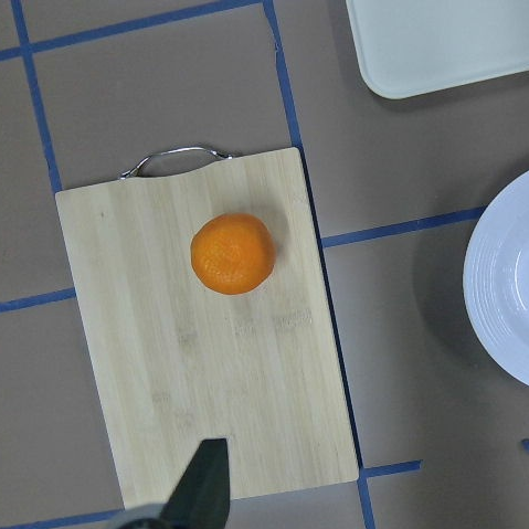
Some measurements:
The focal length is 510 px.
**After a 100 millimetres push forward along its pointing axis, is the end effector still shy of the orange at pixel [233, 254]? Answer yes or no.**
Yes.

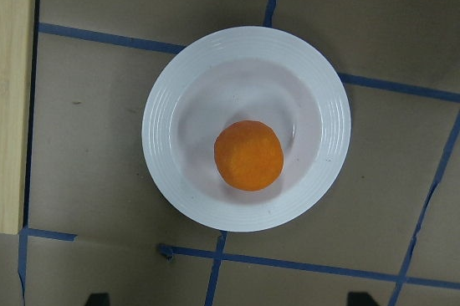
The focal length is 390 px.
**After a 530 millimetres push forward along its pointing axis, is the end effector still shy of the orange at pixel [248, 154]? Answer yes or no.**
No.

